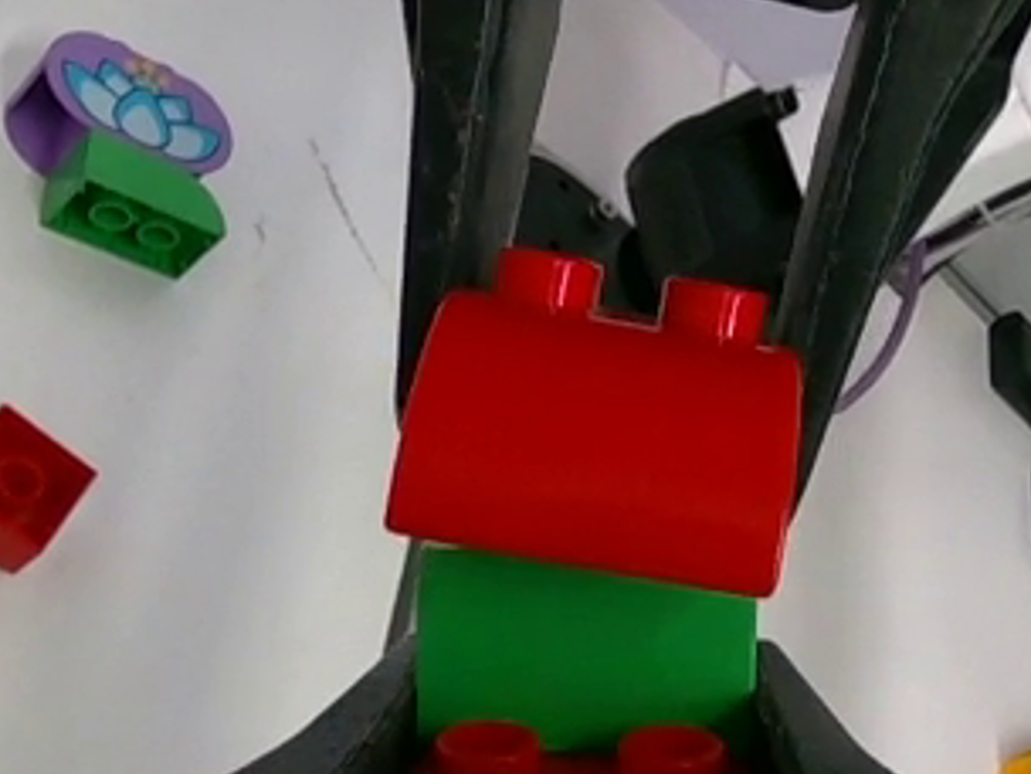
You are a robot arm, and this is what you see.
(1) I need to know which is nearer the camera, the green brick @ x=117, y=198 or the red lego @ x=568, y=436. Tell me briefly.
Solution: The red lego is nearer.
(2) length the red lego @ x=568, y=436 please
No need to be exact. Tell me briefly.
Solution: Best guess, 31mm.
